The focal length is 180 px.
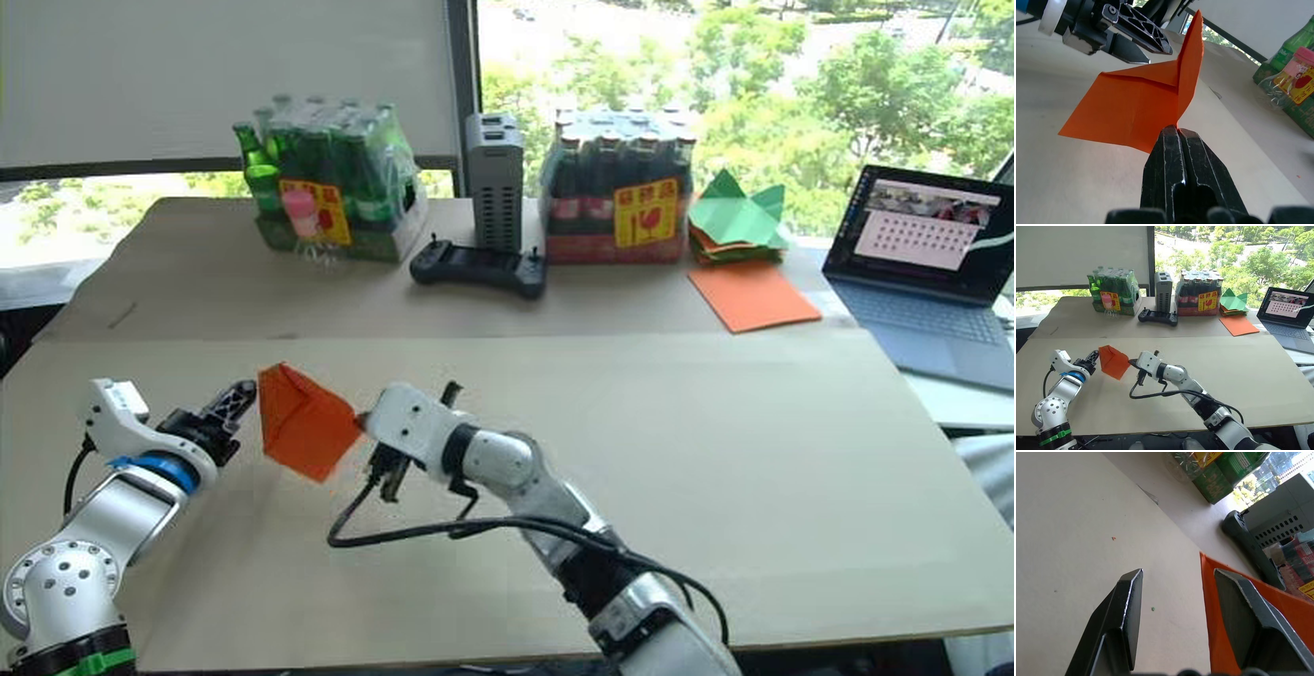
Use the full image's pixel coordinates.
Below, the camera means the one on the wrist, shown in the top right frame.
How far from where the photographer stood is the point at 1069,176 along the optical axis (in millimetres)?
134

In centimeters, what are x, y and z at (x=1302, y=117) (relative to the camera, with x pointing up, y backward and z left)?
(-1.3, -35.1, -26.8)

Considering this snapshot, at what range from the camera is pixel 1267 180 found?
0.20m

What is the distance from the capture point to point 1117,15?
15.4 centimetres

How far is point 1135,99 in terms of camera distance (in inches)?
6.18

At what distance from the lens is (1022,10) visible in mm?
142

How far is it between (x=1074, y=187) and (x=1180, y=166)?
0.10m

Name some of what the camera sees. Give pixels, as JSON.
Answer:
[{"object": "paper", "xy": [1151, 105]}]

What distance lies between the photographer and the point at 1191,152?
0.07 m

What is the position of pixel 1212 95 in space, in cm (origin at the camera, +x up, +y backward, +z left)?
(2.7, -31.4, -8.1)

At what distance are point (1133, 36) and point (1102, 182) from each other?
5.24 inches

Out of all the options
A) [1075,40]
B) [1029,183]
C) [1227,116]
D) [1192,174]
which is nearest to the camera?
[1192,174]

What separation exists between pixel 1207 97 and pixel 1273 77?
6.27 inches

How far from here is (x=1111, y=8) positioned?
0.15m

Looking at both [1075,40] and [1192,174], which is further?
[1075,40]

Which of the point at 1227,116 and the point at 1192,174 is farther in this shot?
the point at 1227,116

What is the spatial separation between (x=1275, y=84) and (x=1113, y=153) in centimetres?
34.1

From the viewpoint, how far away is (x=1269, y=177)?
0.688 ft
